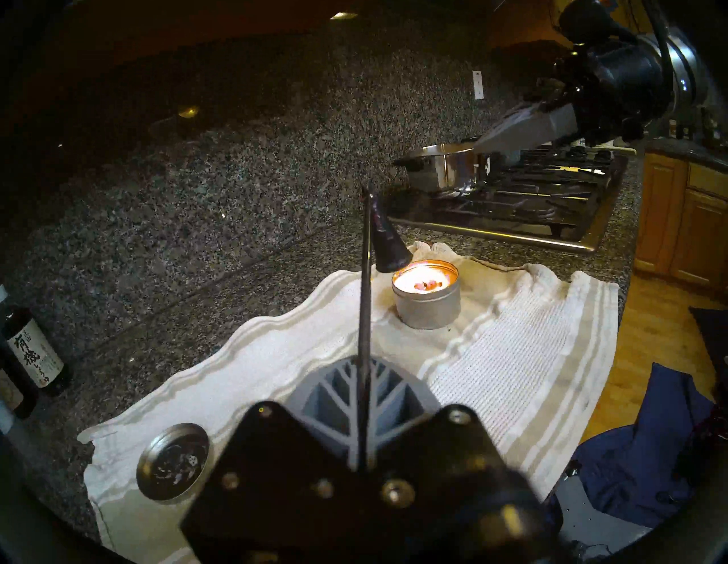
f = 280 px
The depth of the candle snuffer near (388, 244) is 21 cm.
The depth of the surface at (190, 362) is 36 cm.
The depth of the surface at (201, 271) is 54 cm.
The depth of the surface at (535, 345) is 26 cm.
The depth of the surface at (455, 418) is 7 cm.
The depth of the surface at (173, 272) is 51 cm.
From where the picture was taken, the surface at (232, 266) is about 59 cm away.
